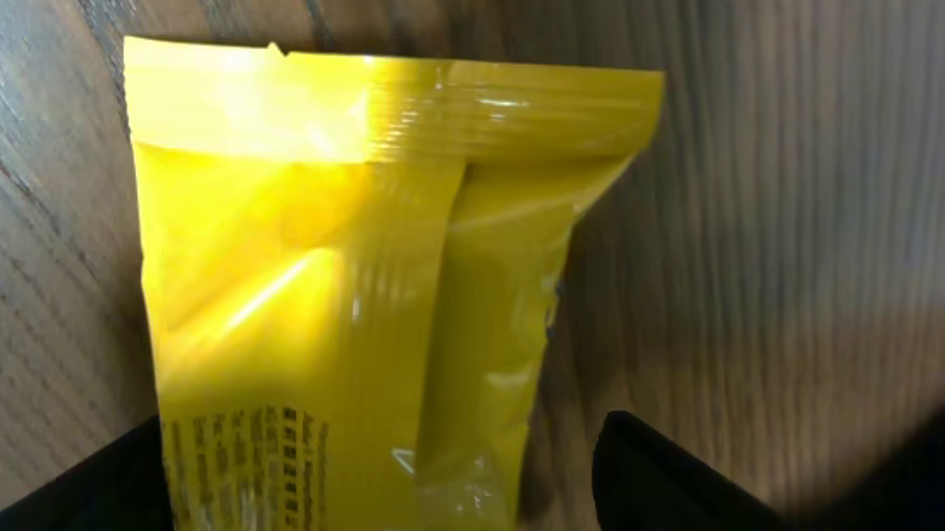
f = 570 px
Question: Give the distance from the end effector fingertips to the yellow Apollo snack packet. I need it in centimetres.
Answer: 5.1 cm.

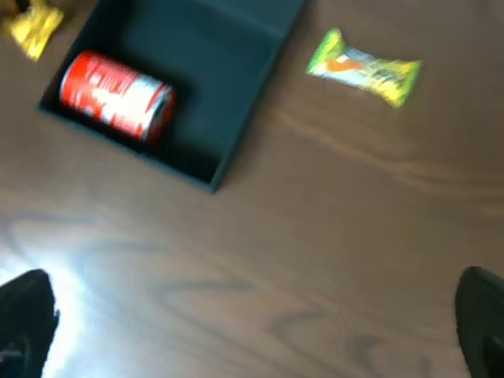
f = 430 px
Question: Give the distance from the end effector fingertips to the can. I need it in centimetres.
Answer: 38.3 cm.

